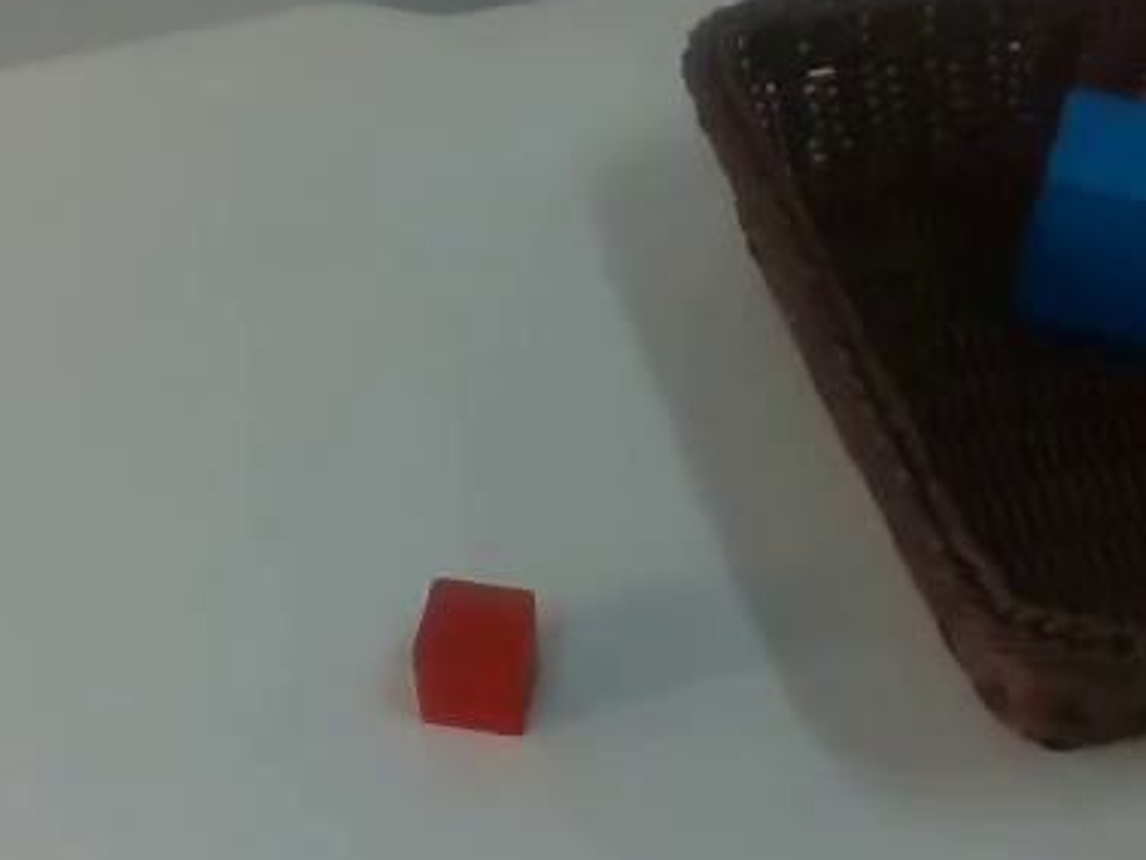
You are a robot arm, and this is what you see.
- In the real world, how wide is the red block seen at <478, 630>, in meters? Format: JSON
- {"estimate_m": 0.031}
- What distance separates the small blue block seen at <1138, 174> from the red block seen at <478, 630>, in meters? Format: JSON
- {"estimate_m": 0.238}
